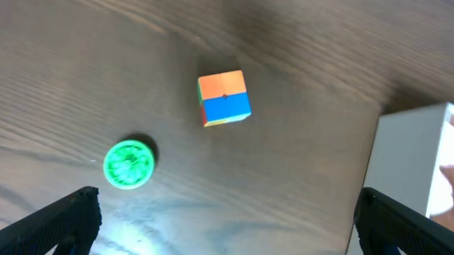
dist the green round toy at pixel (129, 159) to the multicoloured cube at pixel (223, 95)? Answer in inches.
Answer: Roughly 4.8 inches
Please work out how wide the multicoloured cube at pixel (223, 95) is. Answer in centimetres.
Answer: Roughly 5.0 centimetres
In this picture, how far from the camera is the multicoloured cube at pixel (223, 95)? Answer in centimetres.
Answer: Roughly 28.7 centimetres
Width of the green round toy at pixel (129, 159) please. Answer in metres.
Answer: Roughly 0.053 metres
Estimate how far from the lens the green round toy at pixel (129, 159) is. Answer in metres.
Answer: Roughly 0.286 metres
